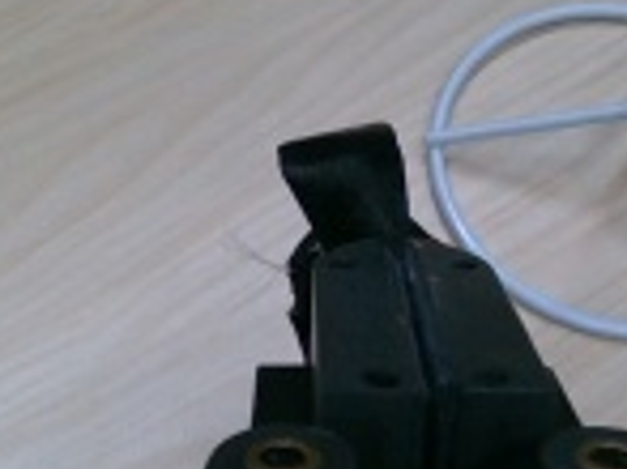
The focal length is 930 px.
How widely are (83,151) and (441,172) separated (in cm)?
12.5

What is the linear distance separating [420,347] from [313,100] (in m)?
0.25

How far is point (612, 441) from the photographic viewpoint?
79 millimetres

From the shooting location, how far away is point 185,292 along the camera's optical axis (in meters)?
0.30

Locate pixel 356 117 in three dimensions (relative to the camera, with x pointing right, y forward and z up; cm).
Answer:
(1.5, 33.4, 4.1)

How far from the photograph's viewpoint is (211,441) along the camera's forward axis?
277mm

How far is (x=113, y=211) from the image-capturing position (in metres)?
0.32

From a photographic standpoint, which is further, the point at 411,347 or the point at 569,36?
the point at 569,36

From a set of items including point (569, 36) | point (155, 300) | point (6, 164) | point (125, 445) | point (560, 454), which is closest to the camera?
point (560, 454)

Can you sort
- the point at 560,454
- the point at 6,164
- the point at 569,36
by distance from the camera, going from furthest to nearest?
the point at 569,36 > the point at 6,164 > the point at 560,454

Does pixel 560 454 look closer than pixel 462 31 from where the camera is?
Yes

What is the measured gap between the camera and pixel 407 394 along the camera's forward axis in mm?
87

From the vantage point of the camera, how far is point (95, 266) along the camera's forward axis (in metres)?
0.31

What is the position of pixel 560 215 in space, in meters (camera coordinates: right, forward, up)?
(0.084, 0.313, 0.006)

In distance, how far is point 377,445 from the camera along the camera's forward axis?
0.09 meters

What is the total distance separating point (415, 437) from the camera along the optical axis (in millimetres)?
87

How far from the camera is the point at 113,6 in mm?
364

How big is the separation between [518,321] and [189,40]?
0.28 metres

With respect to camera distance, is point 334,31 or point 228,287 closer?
point 228,287

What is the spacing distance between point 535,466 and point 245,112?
0.27 m

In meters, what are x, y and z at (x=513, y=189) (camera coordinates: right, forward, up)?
(0.069, 0.318, 0.015)

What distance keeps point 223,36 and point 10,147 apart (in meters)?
0.09
